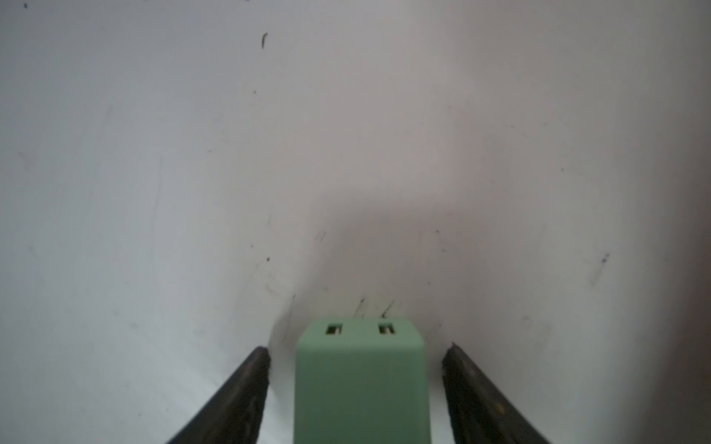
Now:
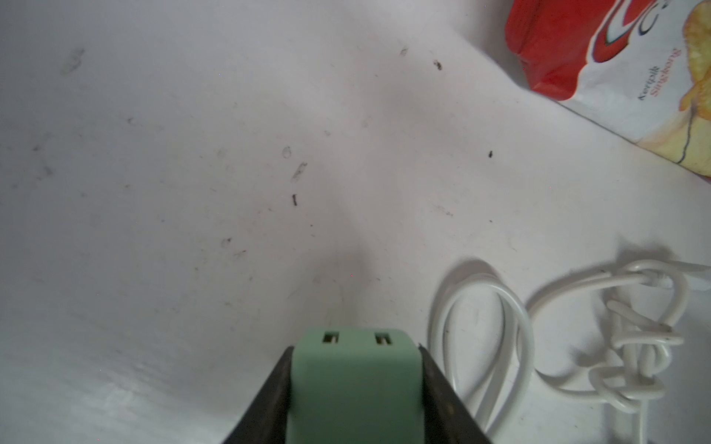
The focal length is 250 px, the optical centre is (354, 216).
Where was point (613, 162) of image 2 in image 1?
out of view
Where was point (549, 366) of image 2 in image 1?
out of view
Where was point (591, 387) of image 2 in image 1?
out of view
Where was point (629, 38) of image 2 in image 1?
out of view
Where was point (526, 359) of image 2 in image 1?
out of view
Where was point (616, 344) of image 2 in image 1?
out of view
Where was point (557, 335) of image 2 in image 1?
out of view
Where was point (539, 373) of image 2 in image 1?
out of view
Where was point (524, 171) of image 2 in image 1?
out of view
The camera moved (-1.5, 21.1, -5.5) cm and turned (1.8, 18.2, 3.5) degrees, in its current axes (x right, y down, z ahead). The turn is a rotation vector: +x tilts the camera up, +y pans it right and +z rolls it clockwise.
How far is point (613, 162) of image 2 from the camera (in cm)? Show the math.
Same point in image 1: out of view, so can't triangulate
Depth by eye ≈ 19.6 cm
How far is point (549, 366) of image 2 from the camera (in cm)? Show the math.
Same point in image 1: out of view, so can't triangulate
Depth by eye ≈ 15.6 cm
